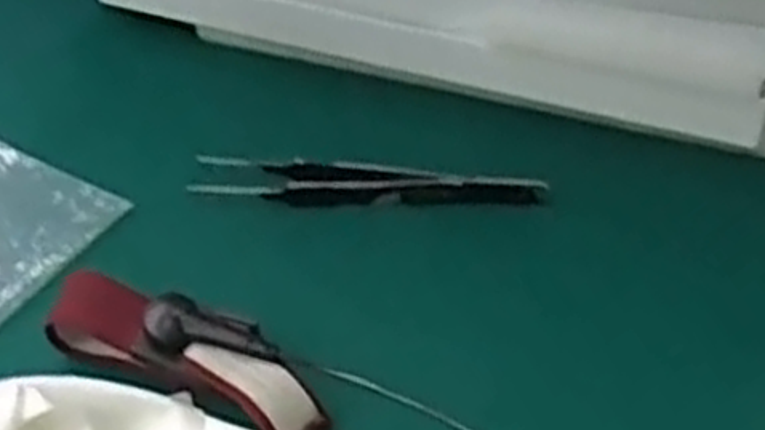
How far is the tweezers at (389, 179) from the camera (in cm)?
39.7
